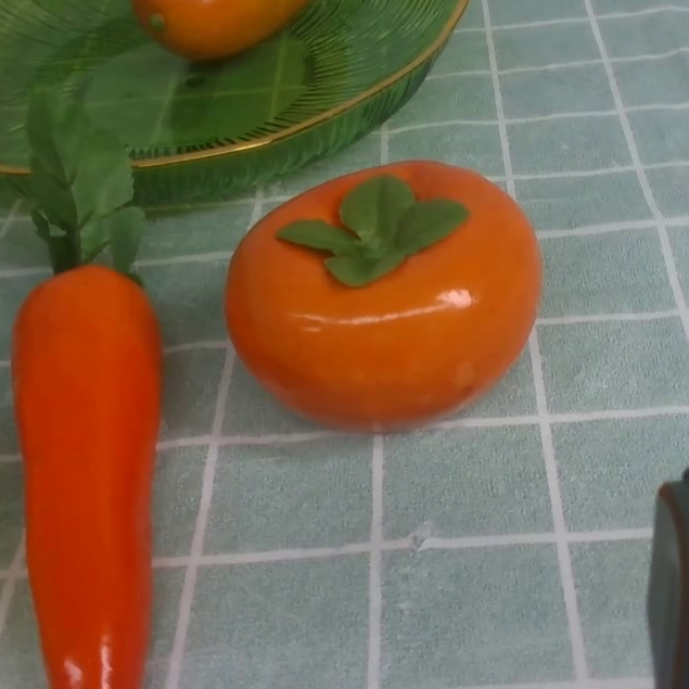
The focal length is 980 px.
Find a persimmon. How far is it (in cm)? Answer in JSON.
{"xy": [386, 272], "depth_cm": 24.9}
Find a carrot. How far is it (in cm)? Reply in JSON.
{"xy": [87, 337], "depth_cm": 26.9}
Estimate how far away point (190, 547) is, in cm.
25.8
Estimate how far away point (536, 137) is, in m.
0.38
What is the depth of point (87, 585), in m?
0.22
